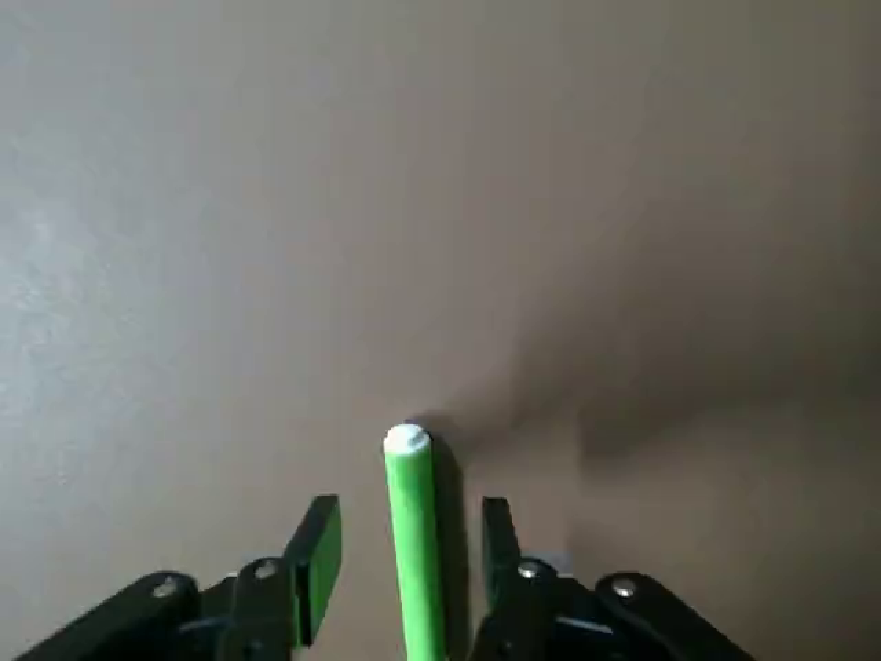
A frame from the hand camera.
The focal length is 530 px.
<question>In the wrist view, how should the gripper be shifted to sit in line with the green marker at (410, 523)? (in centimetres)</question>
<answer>Adjust 0.2 cm left and 1.0 cm down.</answer>
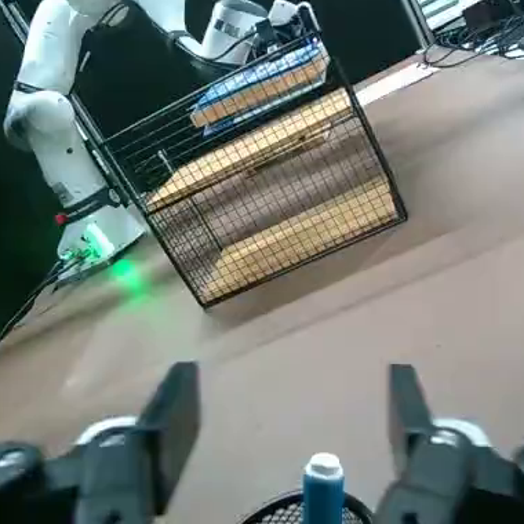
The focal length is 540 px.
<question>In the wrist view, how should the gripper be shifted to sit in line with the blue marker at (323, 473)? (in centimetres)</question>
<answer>Adjust 0.8 cm right and 3.2 cm down.</answer>
